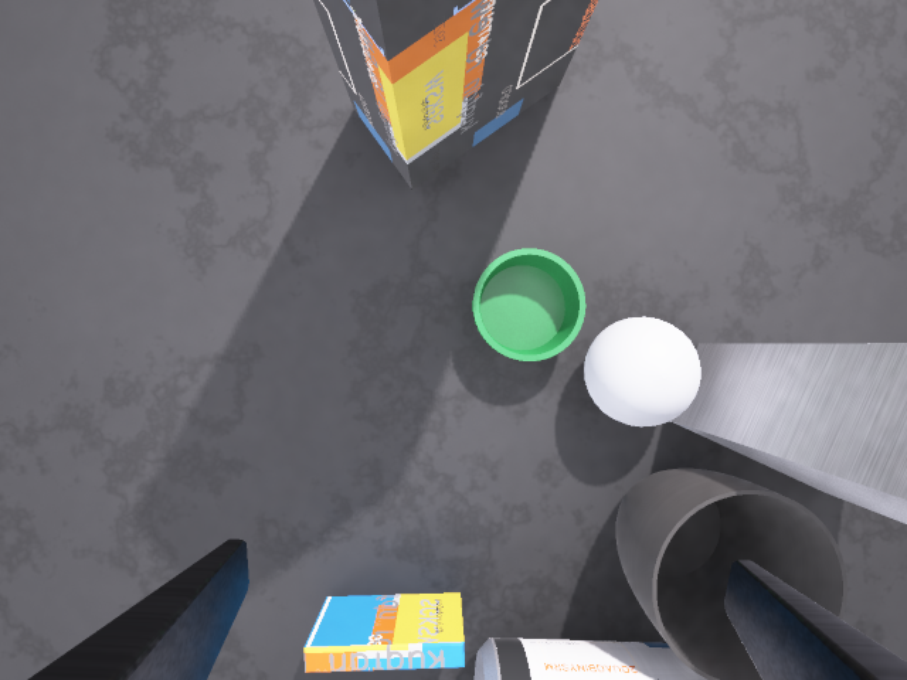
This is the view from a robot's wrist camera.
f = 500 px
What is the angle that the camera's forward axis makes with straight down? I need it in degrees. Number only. 1
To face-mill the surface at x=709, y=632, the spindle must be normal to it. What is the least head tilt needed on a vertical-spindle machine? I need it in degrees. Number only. 84
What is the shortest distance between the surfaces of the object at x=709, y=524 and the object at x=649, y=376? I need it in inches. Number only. 0.8
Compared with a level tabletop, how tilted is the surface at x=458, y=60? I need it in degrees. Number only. 90
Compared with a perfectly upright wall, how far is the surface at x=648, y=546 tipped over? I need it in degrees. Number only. 1
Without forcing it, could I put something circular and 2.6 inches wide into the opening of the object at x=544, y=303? Nope
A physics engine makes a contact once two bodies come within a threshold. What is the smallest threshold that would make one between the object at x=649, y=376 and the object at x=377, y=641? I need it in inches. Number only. 3.8
